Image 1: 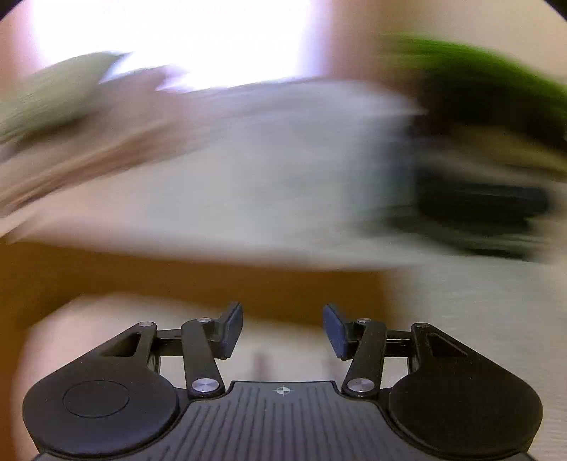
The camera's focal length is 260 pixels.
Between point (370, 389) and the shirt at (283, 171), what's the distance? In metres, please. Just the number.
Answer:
0.471
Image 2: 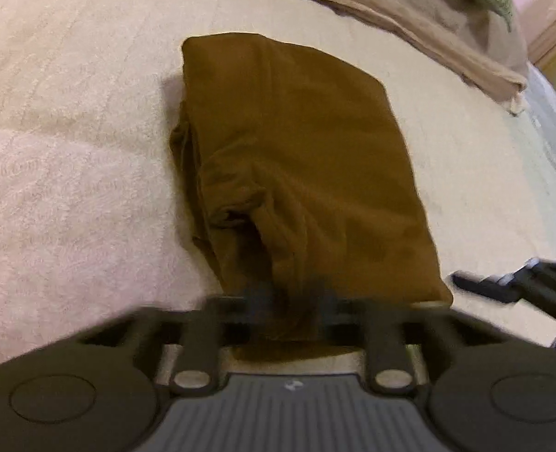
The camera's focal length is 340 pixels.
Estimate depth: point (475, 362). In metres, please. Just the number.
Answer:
0.063
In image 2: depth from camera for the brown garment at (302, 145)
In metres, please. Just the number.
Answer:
0.201
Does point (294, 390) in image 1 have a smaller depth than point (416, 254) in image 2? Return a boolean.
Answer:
True
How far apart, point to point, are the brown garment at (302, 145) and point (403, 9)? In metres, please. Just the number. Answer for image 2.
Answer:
0.429
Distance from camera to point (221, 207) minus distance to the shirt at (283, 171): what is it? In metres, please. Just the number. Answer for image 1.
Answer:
-0.075
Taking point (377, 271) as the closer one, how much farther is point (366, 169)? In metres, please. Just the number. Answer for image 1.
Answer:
0.183
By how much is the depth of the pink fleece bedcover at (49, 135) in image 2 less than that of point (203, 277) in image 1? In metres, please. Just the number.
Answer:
0.107
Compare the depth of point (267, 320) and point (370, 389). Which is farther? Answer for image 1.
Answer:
point (267, 320)
